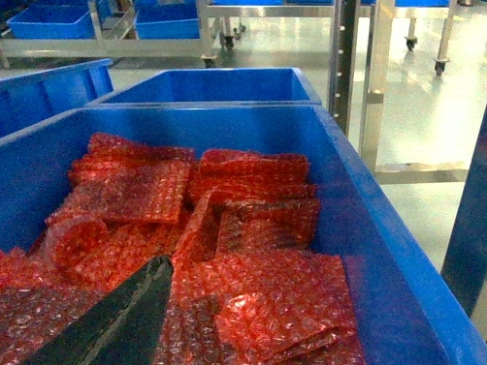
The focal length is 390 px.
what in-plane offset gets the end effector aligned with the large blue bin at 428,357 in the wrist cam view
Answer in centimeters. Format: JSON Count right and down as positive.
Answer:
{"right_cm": 4.3, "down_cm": 6.0}
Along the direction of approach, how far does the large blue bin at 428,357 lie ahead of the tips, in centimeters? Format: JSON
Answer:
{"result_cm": 1.9}
